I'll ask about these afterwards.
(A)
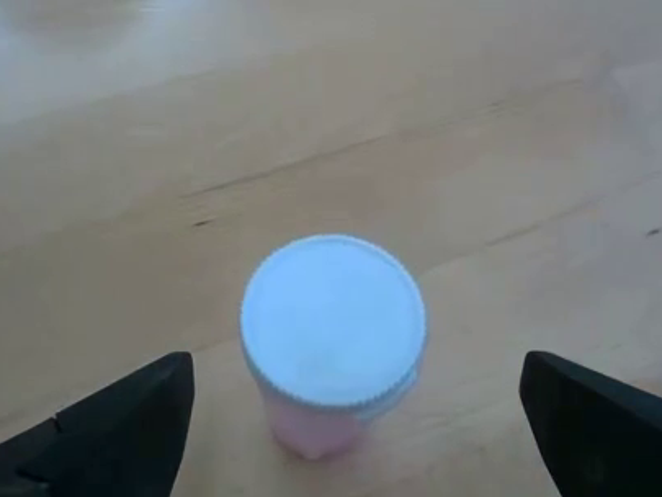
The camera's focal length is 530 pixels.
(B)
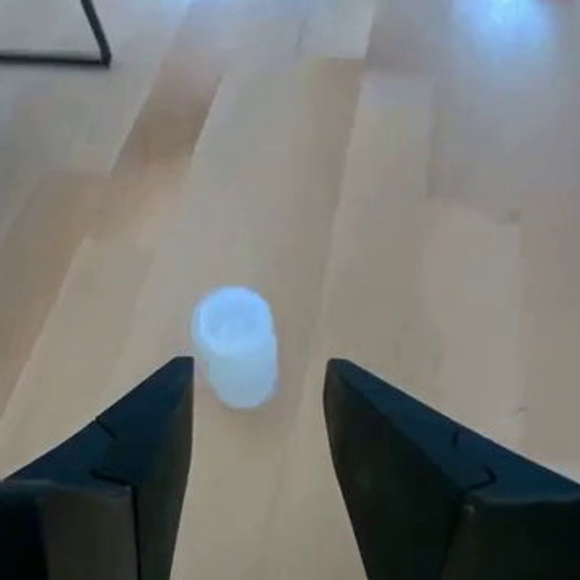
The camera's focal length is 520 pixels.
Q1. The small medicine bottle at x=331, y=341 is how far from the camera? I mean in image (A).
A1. 7.3 cm

